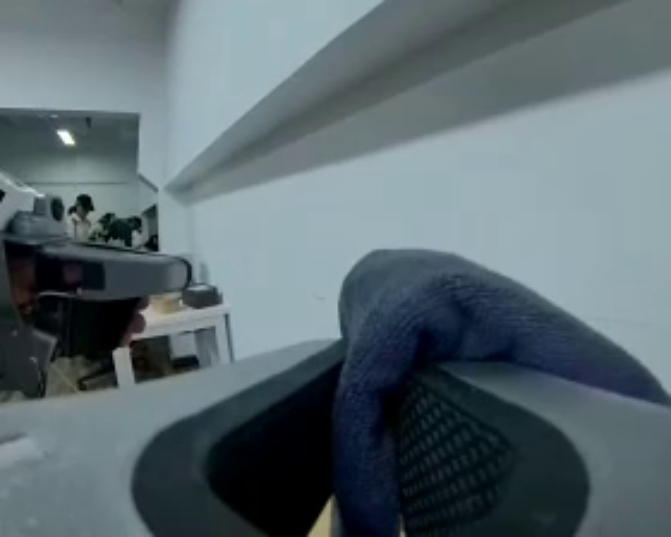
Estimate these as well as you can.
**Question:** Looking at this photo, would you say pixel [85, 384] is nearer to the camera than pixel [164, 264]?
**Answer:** no

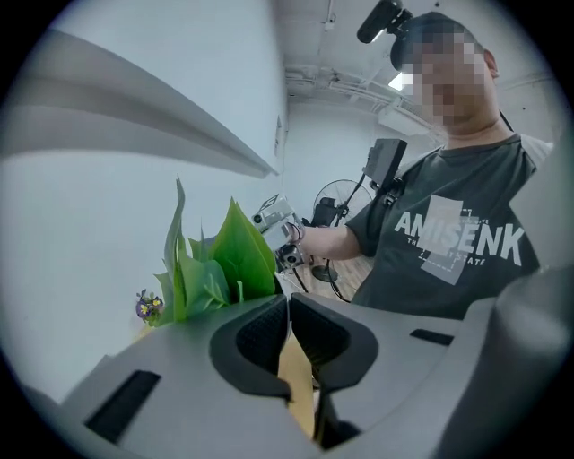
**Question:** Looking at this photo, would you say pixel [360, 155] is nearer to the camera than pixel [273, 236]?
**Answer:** no

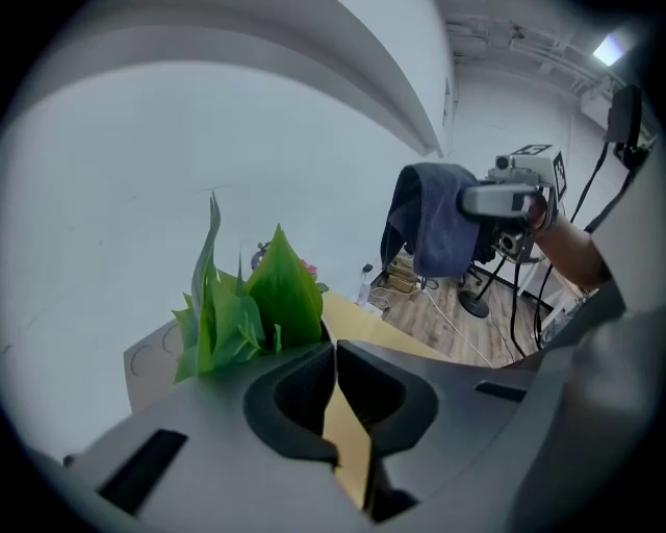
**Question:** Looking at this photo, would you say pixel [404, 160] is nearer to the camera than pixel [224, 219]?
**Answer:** no

